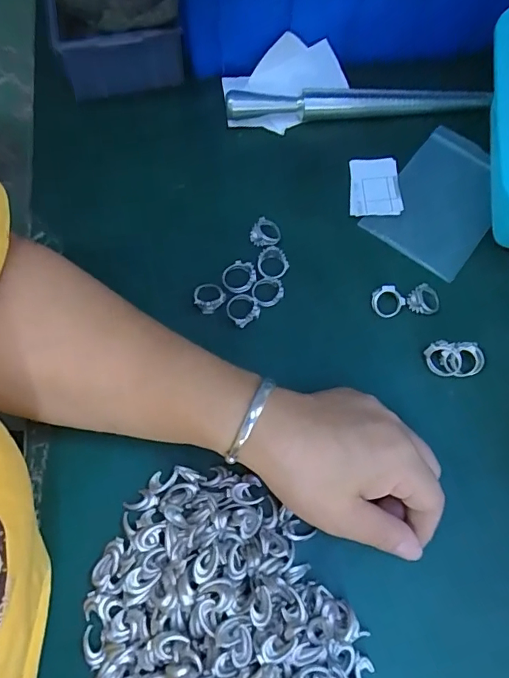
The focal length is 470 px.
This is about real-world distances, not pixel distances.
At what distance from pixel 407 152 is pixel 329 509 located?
0.287m

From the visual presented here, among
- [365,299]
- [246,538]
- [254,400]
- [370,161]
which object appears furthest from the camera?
[370,161]

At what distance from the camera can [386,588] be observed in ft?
0.928

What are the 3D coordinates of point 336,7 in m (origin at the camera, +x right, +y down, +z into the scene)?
(0.063, -0.255, 0.363)

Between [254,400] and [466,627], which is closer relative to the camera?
[254,400]

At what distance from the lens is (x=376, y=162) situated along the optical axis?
1.207ft

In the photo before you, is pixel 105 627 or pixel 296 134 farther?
pixel 296 134

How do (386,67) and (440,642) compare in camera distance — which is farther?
(386,67)

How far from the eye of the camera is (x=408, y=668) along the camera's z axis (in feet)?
0.872

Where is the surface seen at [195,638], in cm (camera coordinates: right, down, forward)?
(-3.1, 15.5, 24.5)

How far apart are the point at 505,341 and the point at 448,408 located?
0.202 feet

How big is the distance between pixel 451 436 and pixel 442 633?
0.115 meters

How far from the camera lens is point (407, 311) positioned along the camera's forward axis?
328 millimetres

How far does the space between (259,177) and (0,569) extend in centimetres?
30.8

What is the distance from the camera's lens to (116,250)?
35.6cm

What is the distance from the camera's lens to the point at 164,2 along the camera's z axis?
0.338 metres

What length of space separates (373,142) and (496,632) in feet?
1.146

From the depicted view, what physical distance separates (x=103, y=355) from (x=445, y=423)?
0.722 feet

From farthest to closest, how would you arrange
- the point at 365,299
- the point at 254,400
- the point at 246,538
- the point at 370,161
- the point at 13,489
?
the point at 370,161 > the point at 365,299 > the point at 246,538 > the point at 254,400 > the point at 13,489

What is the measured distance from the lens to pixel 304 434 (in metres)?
0.236

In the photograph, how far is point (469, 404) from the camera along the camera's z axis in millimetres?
311

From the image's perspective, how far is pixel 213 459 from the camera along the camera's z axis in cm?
29.4

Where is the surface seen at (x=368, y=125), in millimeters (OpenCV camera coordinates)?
(93, -174, 384)
